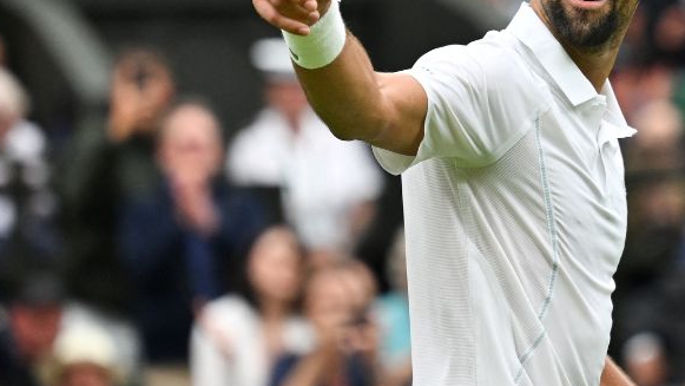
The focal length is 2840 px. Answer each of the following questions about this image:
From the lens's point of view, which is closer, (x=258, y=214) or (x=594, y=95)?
(x=594, y=95)

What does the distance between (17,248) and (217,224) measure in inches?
33.4

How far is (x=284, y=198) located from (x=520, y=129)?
287 inches

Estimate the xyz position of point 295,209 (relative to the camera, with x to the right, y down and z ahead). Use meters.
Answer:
(-0.21, 0.07, 12.53)

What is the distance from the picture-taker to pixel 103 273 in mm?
11822

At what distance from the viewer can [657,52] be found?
1389cm

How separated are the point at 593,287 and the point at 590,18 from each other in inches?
19.9

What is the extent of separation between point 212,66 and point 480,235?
9.13m

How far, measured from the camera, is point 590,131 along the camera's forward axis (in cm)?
534

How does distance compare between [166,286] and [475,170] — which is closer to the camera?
[475,170]

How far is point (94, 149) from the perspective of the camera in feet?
39.6

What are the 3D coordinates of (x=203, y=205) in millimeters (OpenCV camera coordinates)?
(-582, 54, 11879)

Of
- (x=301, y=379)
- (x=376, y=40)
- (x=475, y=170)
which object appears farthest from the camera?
(x=376, y=40)

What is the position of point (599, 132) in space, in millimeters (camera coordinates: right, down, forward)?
(488, -114, 5389)

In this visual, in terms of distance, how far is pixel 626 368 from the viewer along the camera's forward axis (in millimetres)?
10951

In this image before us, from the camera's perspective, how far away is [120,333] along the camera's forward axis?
463 inches

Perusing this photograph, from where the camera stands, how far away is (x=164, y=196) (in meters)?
11.8

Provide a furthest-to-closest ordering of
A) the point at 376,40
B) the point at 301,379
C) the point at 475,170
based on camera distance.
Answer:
the point at 376,40 > the point at 301,379 > the point at 475,170

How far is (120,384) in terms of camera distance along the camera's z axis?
11.4 meters

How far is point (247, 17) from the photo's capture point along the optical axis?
14205mm

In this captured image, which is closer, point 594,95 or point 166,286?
point 594,95

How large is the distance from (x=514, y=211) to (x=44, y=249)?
22.7ft

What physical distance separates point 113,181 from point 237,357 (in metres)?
1.14
